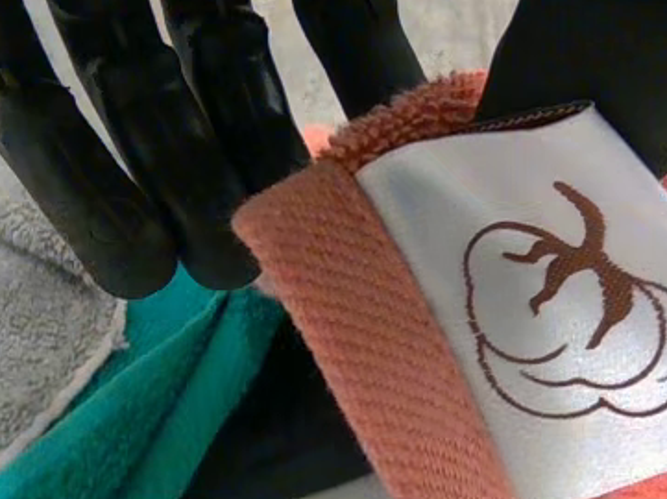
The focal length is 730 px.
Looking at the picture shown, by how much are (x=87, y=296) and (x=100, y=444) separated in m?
0.064

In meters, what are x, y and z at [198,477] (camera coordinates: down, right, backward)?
(0.070, -0.041, -0.217)

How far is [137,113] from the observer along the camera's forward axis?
12.1 centimetres

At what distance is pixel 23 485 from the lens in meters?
0.169

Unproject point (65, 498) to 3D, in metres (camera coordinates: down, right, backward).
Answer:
(0.061, -0.066, -0.172)

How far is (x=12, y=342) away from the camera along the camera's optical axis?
0.221 metres

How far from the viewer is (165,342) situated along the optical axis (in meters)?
0.203

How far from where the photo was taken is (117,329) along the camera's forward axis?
0.706ft

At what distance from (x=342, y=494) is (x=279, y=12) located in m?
0.422

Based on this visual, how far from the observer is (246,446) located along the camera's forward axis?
0.219 metres

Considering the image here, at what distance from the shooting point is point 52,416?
0.193 m

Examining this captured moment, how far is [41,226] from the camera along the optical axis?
0.247 m

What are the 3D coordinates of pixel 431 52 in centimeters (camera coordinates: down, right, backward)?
(-16.0, 7.9, -60.7)

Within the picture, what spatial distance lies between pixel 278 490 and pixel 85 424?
0.069 metres

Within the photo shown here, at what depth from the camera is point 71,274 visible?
24.0 centimetres
